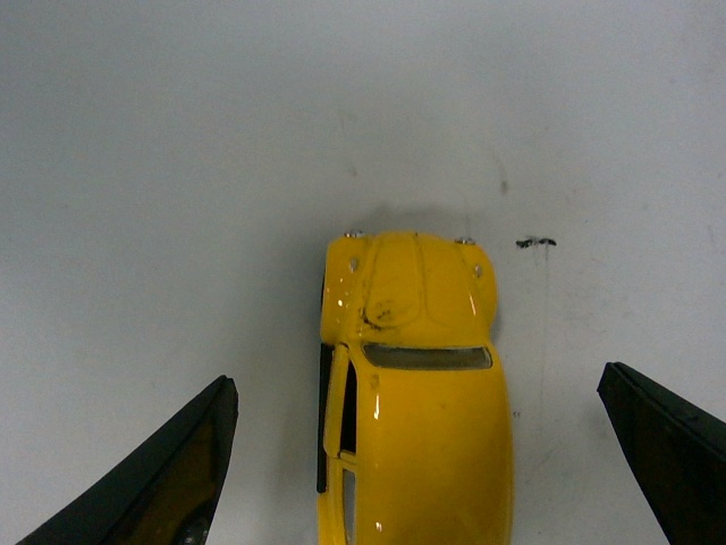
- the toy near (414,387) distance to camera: 10 centimeters
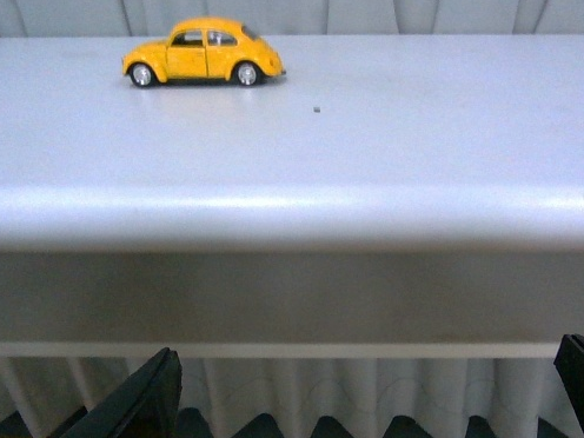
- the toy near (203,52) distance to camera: 37 centimeters
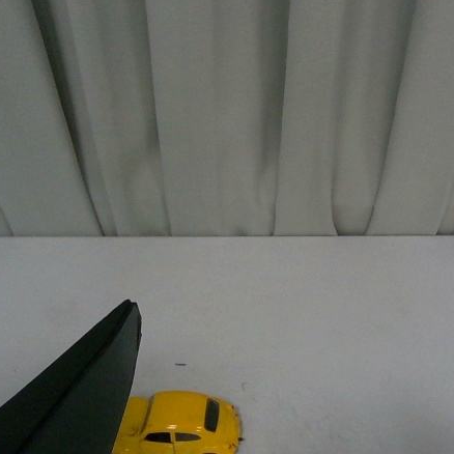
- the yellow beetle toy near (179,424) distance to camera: 29 centimeters
